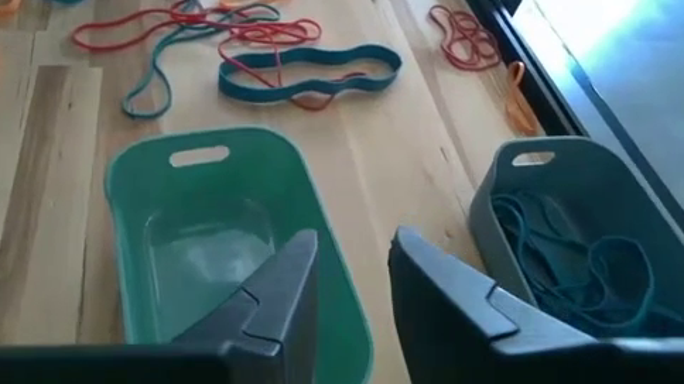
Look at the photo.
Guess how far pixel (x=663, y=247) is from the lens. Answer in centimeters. 29 centimeters
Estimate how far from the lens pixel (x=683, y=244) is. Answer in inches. 11 inches
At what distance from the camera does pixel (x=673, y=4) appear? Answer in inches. 104 inches
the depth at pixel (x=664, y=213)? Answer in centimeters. 29 centimeters
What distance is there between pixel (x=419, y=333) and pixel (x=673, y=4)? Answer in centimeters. 334 centimeters
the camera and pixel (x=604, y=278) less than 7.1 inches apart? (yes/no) no
